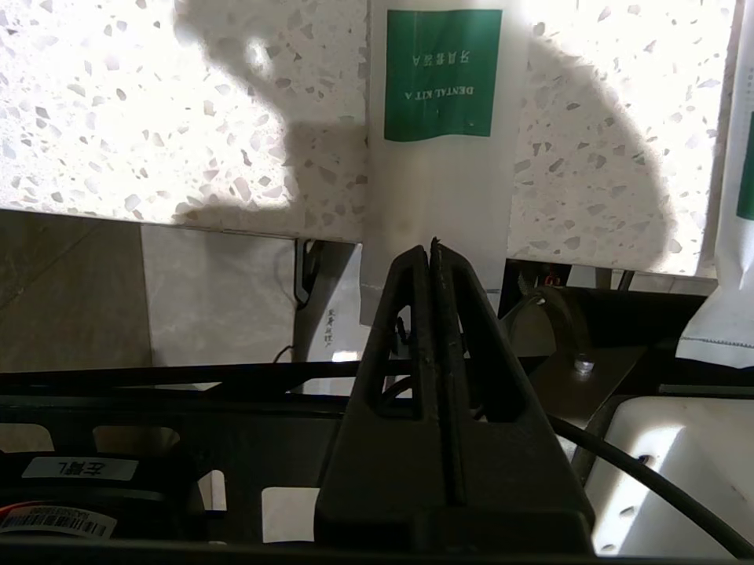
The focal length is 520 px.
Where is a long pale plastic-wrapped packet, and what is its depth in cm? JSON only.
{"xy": [447, 44], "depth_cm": 12.0}
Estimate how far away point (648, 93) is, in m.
0.13
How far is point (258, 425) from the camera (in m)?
0.21
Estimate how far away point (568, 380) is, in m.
0.25
